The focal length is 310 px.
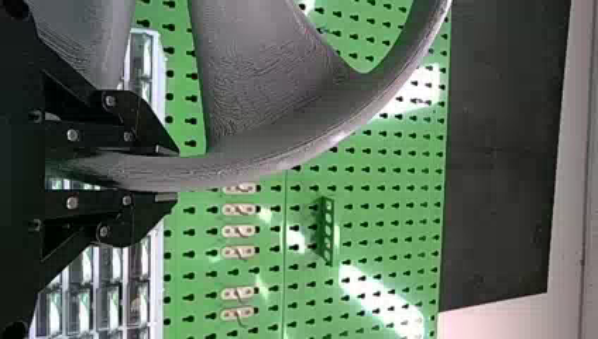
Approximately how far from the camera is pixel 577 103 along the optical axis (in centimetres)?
118.0

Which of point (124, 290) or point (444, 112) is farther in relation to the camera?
point (444, 112)

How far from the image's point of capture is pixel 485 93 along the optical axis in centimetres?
101.9

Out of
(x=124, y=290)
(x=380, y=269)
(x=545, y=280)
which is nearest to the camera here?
(x=124, y=290)

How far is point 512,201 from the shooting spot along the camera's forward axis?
3.557 feet

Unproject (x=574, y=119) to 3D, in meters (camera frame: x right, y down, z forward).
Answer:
(1.075, -0.208, 1.181)

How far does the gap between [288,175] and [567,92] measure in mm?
1179

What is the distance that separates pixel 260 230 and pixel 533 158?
104.9 cm

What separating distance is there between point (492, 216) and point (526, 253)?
0.758 ft

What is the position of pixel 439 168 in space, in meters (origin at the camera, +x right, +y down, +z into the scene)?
(0.405, -0.011, 0.888)

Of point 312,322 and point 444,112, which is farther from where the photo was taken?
point 444,112

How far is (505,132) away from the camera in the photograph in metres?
1.060

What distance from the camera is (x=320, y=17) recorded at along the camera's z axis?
0.748m

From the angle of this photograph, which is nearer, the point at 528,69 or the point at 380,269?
the point at 380,269

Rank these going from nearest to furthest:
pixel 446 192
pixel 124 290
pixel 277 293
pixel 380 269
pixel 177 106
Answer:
pixel 124 290 < pixel 177 106 < pixel 277 293 < pixel 380 269 < pixel 446 192

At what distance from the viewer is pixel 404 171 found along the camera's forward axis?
0.848 metres

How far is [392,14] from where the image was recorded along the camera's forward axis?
81.7cm

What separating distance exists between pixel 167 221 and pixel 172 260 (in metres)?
0.088

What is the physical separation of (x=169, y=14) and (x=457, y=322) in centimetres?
121.4

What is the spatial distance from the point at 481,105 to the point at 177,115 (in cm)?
95.2

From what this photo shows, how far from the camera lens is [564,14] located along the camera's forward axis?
1122mm

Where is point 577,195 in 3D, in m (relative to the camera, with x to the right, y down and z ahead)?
(1.113, 0.093, 1.210)

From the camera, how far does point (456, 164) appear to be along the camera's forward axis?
993 millimetres
